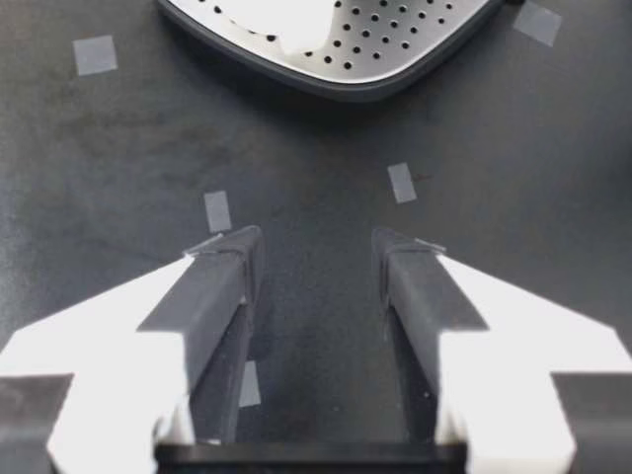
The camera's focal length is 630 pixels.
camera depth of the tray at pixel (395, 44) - 285 mm.
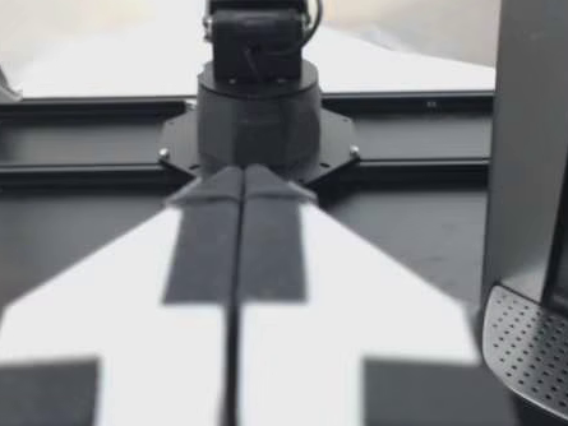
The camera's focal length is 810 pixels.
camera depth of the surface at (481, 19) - 1048 mm.
